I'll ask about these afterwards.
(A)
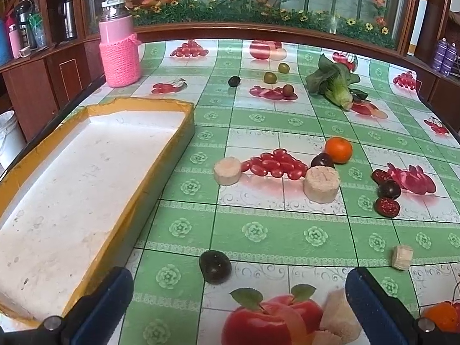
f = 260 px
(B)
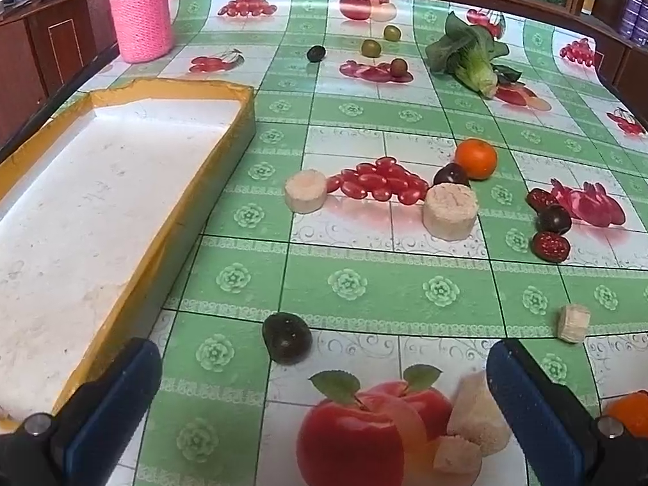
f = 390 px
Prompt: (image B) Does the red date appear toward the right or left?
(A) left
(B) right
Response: (B)

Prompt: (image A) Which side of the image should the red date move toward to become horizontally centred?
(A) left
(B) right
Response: (A)

